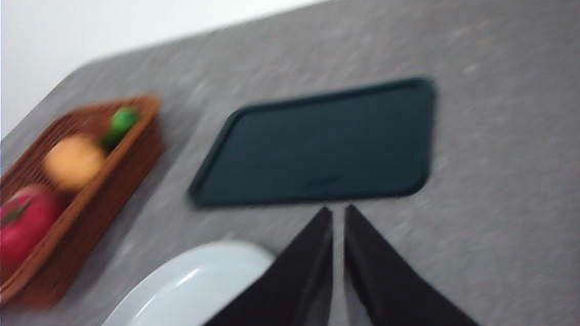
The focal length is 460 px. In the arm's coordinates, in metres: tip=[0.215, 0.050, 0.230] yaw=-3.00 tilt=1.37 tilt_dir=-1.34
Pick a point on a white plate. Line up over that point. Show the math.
White plate: at (178, 301)
Spot straight below the gripper: below the picture
Error right in the picture ≈ -0.229 m
Error up in the picture ≈ 0.155 m
Picture right, in the arm's axes = (cos(yaw), sin(yaw)) = (cos(-3.00), sin(-3.00)) = (-0.990, -0.141)
Picture up, in the arm's axes = (-sin(yaw), cos(yaw)) = (0.141, -0.990)
Move = error right · picture right + error up · picture up = -0.229 · (-0.990, -0.141) + 0.155 · (0.141, -0.990) = (0.249, -0.121) m
Target = tip + move = (0.215, 0.050) + (0.249, -0.121) = (0.464, -0.071) m
Distance to move = √(0.249² + (-0.121)²) = 0.277 m
Lined up to begin with (within 0.02 m)? 0.277 ≥ 0.02, so no
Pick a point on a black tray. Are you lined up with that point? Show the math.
Black tray: at (318, 144)
Spot straight below the gripper: below the picture
Error right in the picture ≈ -0.100 m
Error up in the picture ≈ 0.302 m
Picture right, in the arm's axes = (cos(yaw), sin(yaw)) = (cos(-3.00), sin(-3.00)) = (-0.990, -0.141)
Picture up, in the arm's axes = (-sin(yaw), cos(yaw)) = (0.141, -0.990)
Move = error right · picture right + error up · picture up = -0.100 · (-0.990, -0.141) + 0.302 · (0.141, -0.990) = (0.142, -0.285) m
Target = tip + move = (0.215, 0.050) + (0.142, -0.285) = (0.357, -0.235) m
Distance to move = √(0.142² + (-0.285)²) = 0.318 m
Lined up (within 0.02 m)? 0.318 ≥ 0.02, so no
